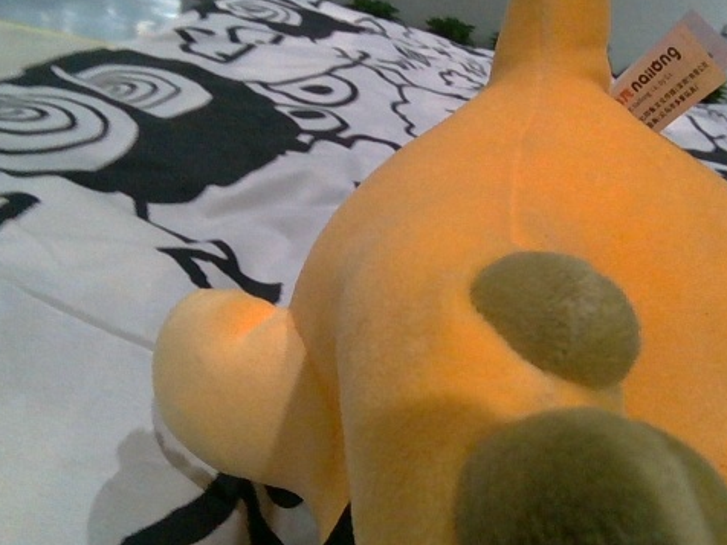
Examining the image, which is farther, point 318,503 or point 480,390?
point 318,503

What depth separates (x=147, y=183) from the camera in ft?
1.15

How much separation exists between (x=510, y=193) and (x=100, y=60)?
1.834 ft

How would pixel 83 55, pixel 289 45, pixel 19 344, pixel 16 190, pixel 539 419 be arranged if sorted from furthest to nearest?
pixel 289 45 > pixel 83 55 > pixel 16 190 > pixel 19 344 > pixel 539 419

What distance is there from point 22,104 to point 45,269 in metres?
0.22

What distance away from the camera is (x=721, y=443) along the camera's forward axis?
0.10 meters

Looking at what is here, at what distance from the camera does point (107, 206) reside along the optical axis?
296 millimetres

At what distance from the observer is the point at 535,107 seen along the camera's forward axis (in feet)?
0.45

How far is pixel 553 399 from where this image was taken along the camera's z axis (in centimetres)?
6.6

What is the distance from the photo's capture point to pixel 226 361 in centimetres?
12.5

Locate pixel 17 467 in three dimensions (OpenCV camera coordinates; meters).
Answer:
(-0.087, 0.049, 0.159)

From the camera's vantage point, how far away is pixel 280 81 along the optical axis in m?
0.64

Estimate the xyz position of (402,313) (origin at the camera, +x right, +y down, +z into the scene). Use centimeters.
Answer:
(0.5, 0.5, 7.7)

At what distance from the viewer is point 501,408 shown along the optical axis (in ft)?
0.21

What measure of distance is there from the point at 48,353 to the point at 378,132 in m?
0.41

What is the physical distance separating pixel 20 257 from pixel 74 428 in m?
0.08

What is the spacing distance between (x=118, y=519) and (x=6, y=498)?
0.087 ft

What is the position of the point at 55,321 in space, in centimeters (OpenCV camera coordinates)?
(-10.0, 1.6, 20.5)

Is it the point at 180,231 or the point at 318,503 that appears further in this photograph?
the point at 180,231

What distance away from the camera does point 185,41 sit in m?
0.70

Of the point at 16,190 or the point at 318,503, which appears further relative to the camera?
the point at 16,190

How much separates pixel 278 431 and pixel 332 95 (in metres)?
0.55

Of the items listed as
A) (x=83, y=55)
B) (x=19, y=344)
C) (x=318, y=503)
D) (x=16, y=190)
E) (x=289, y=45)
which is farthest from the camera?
(x=289, y=45)
